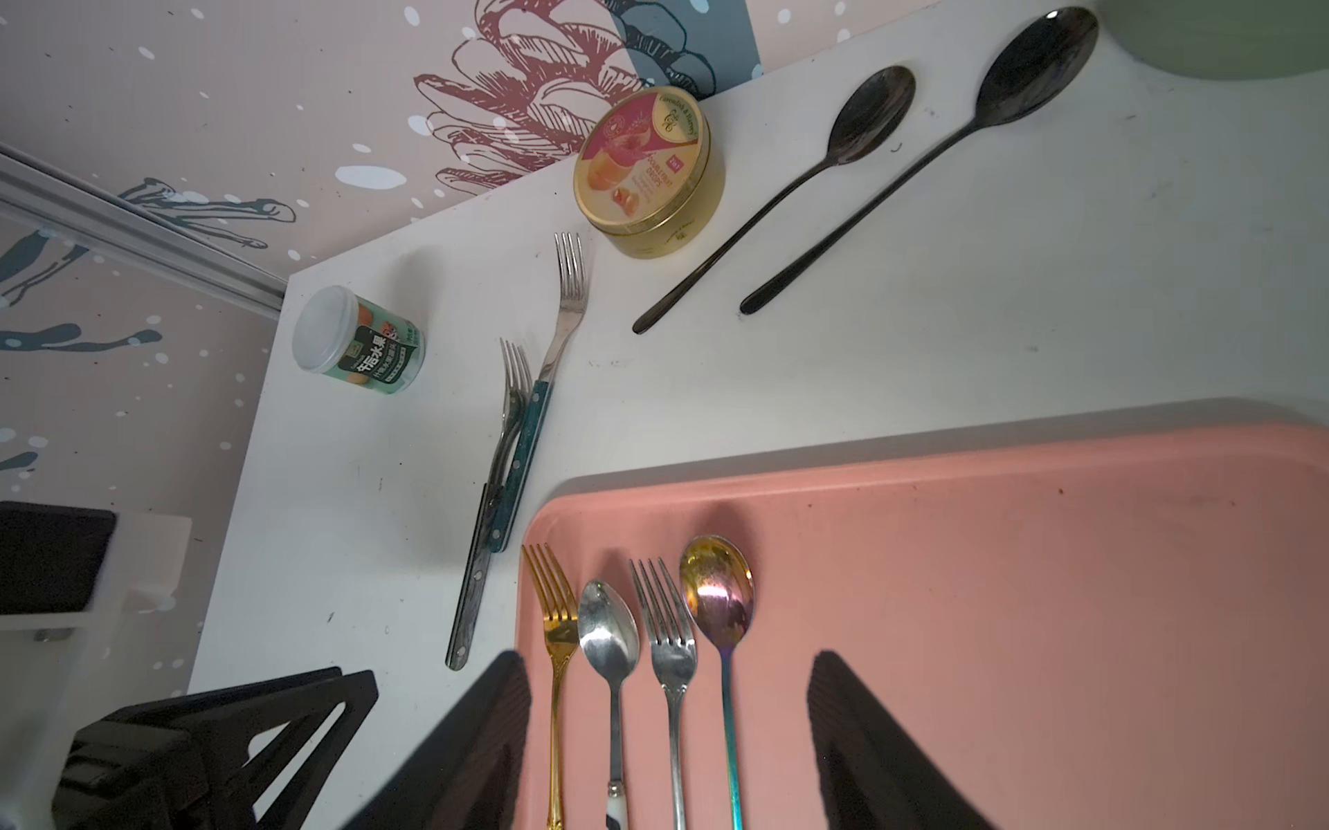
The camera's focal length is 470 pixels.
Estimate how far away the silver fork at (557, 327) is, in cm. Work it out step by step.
True size ≈ 19.2 cm
Opposite edges: (520, 498), (578, 235)
Size in the image = √((578 - 520)² + (498 - 235)²) = 269 px
Depth = focal length · true size / size in the image = 470 · 19.2 / 269 = 33.5 cm
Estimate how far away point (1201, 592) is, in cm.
17.7
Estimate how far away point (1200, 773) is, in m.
0.166
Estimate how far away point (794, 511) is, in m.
0.246
